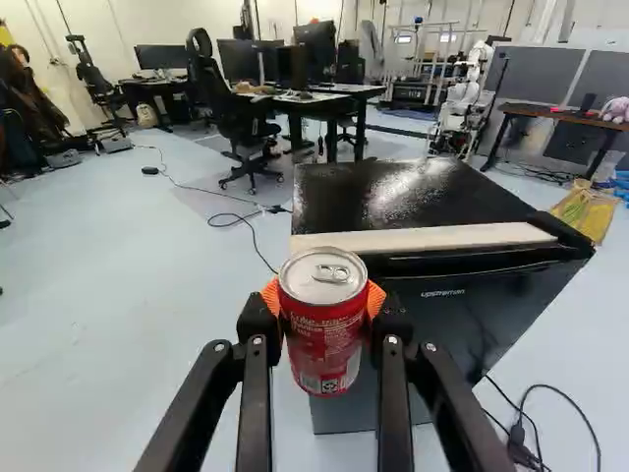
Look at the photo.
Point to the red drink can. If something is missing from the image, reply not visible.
<324, 335>
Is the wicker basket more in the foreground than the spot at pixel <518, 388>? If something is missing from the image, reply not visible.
not visible
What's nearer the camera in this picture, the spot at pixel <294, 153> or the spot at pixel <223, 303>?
spot at pixel <223, 303>
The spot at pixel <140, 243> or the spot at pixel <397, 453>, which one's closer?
spot at pixel <397, 453>
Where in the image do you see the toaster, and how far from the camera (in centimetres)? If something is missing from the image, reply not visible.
not visible
